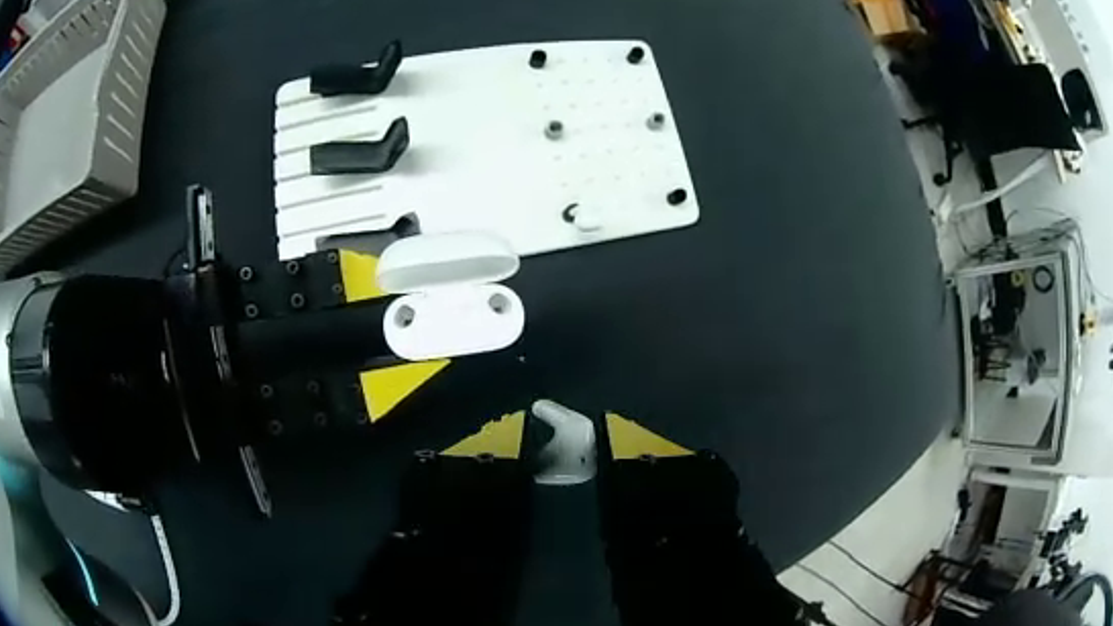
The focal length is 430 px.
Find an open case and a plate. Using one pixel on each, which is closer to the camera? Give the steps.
Open case: pixel (453, 319), depth ≈ 14.3 cm
Plate: pixel (520, 139), depth ≈ 28.9 cm
Compare the depths: 14.3 < 28.9
Closer to the camera: open case
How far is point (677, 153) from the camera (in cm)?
31.6
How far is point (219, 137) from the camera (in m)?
0.244
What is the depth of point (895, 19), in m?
1.456
